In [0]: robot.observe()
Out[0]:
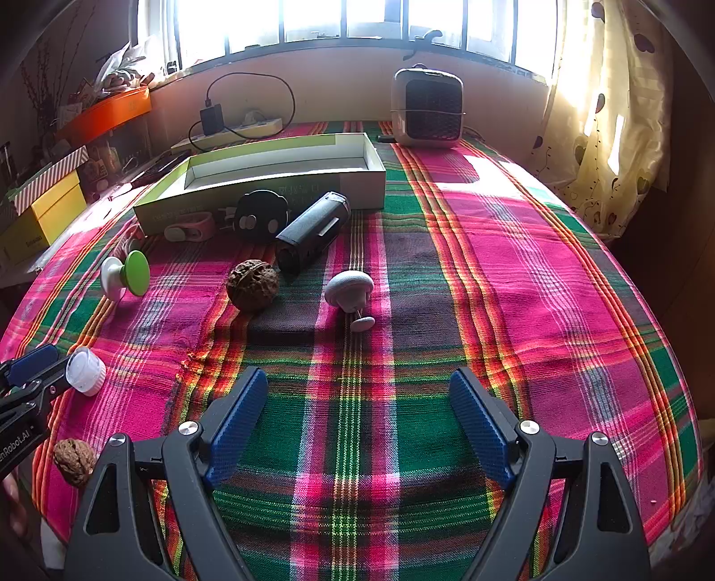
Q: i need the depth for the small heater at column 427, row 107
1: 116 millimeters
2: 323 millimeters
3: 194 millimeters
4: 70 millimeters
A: 2
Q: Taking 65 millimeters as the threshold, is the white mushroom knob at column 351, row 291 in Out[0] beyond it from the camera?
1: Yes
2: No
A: 1
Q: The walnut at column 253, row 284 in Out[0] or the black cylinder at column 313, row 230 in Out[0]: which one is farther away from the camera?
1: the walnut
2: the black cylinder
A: 2
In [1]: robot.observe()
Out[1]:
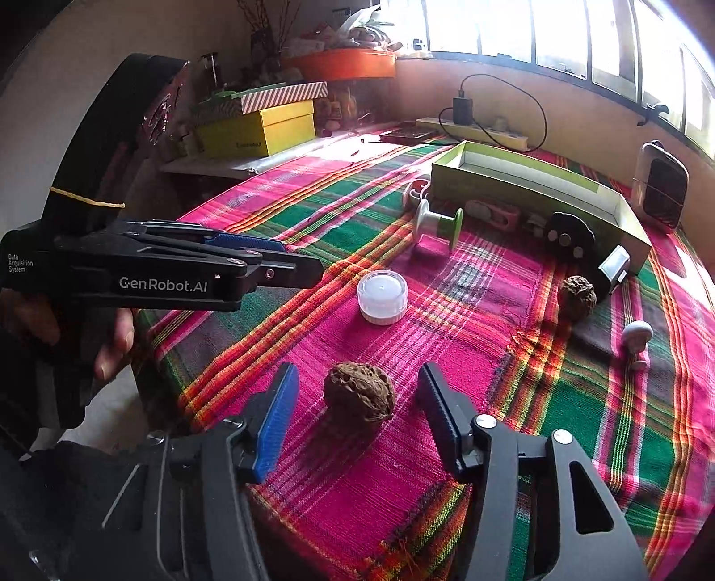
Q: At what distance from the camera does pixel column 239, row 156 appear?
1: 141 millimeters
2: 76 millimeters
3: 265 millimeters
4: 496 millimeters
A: 4
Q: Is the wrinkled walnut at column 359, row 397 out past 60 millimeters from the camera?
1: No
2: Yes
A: 2
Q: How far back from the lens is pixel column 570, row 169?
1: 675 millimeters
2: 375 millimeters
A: 2
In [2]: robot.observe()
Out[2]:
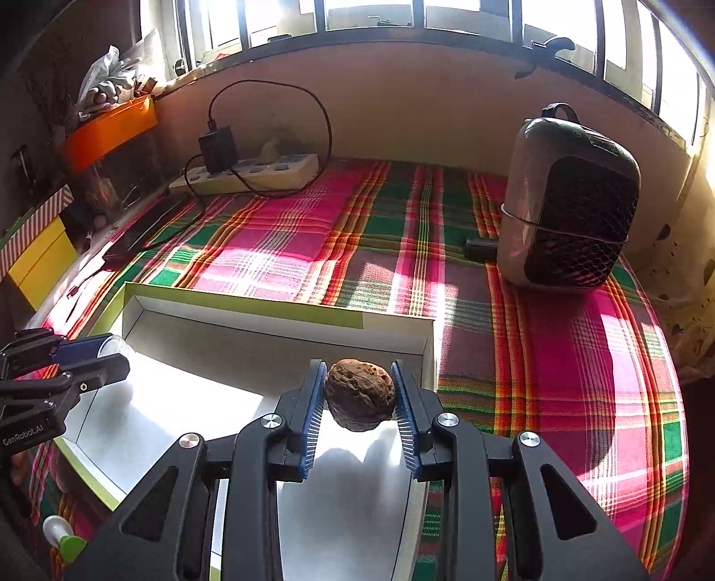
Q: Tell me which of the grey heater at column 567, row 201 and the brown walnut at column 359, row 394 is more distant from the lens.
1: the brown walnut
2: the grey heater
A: 2
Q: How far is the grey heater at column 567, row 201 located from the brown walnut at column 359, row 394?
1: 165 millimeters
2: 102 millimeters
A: 1
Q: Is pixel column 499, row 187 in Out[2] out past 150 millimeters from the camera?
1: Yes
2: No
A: 1
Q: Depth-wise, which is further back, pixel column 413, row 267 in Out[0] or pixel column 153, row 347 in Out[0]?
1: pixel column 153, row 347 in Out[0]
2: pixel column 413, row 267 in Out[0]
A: 2
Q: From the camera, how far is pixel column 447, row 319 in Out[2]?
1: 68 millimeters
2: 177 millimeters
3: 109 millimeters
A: 2
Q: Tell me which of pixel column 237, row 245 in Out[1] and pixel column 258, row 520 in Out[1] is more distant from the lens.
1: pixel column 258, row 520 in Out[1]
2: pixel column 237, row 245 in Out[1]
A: 2
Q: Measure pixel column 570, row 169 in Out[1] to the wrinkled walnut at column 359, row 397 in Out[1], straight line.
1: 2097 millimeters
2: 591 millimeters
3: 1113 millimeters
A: 2
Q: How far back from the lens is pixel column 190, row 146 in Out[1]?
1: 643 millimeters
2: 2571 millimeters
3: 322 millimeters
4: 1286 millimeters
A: 1
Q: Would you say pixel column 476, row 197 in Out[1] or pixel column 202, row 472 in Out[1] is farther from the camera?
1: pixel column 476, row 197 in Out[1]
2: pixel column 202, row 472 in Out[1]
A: 1
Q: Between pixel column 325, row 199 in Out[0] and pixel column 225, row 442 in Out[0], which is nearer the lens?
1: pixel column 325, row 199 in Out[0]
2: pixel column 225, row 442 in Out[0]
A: 2
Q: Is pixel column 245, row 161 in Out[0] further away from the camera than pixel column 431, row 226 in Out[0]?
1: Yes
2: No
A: 1
